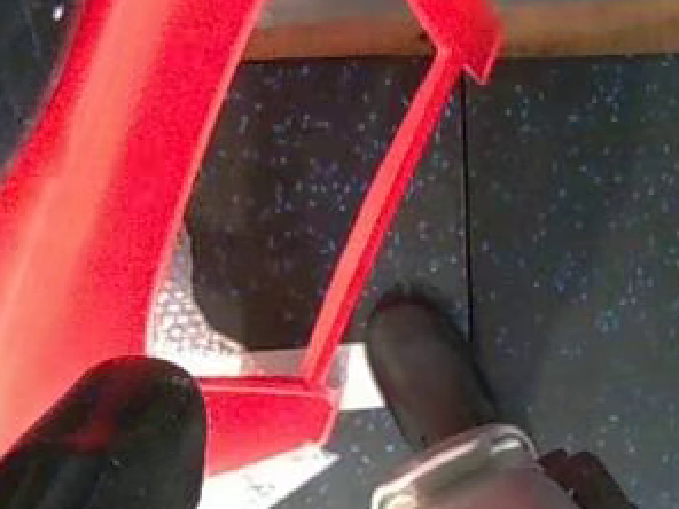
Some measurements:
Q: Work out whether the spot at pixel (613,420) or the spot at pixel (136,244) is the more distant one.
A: The spot at pixel (613,420) sits farther back.
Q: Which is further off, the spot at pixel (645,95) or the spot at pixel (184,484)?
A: The spot at pixel (645,95) is the farther one.
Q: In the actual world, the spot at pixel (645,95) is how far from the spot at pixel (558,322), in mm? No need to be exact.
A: Roughly 168 mm in a straight line.
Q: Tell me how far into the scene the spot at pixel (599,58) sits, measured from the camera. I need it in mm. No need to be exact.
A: The camera is 641 mm from the spot at pixel (599,58).
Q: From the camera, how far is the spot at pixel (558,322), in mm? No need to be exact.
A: Looks like 647 mm.
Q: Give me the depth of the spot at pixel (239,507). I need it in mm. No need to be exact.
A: 682 mm.
